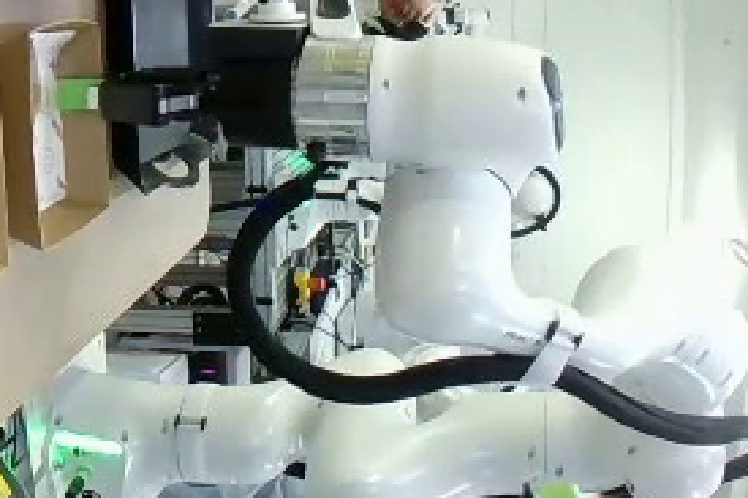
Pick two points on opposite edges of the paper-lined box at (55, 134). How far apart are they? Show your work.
Real span ≈ 15.5 cm
Opposite edges: (49, 26), (62, 240)
Apparent span = √((62 − 49)² + (240 − 26)²) = 214 px
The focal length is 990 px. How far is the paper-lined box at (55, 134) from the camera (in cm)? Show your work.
Depth = focal length × real span ÷ apparent span = 990 × 15.5 ÷ 214 = 71.7 cm
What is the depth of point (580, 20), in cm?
440.8
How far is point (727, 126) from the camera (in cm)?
425.7
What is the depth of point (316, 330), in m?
2.958
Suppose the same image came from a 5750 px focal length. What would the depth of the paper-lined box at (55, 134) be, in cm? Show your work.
Depth = focal length × real span ÷ apparent span = 5750 × 15.5 ÷ 214 = 416.5 cm
